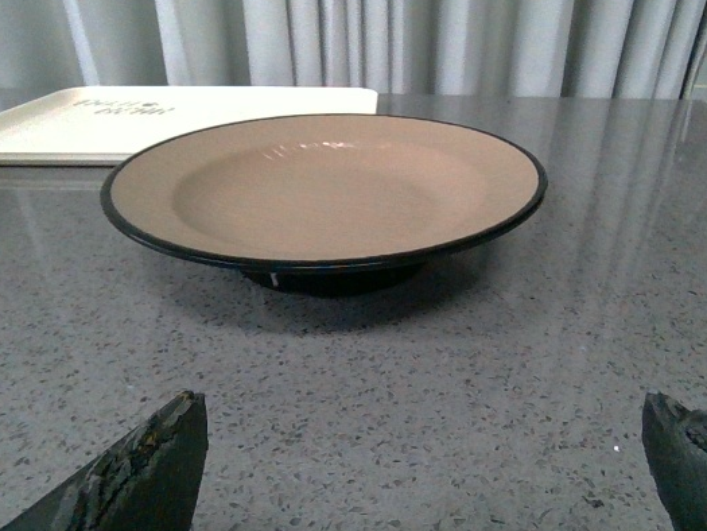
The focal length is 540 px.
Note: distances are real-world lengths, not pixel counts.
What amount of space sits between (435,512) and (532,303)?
131mm

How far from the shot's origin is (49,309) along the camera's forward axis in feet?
0.845

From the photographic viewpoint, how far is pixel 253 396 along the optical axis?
0.655 feet

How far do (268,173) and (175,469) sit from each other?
11.13 inches

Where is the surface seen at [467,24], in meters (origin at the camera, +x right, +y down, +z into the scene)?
(0.139, -0.291, 0.655)

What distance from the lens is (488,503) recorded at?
0.512ft

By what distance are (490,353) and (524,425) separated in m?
0.042

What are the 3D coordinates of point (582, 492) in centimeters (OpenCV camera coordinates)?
(7.0, 7.0, 15.9)

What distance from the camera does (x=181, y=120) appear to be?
1.892ft

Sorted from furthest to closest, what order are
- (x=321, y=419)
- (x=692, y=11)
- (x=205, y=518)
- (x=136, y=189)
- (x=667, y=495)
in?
(x=692, y=11) > (x=136, y=189) > (x=321, y=419) > (x=205, y=518) > (x=667, y=495)

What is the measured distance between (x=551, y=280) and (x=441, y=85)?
49.1 centimetres

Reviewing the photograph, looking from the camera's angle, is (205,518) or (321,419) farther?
(321,419)

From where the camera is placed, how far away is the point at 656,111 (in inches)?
24.47

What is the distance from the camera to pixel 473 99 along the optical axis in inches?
26.73

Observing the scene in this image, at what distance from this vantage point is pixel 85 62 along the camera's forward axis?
28.37 inches

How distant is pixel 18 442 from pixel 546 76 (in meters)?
0.681

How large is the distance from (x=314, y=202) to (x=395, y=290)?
8.9 centimetres

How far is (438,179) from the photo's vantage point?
327 millimetres

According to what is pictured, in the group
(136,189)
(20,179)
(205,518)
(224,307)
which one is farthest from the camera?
(20,179)

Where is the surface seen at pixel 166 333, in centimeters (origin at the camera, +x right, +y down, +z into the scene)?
(-8.2, 3.0, 23.8)

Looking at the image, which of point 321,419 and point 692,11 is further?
point 692,11

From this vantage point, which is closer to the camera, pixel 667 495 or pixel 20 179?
pixel 667 495

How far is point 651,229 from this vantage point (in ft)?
1.084
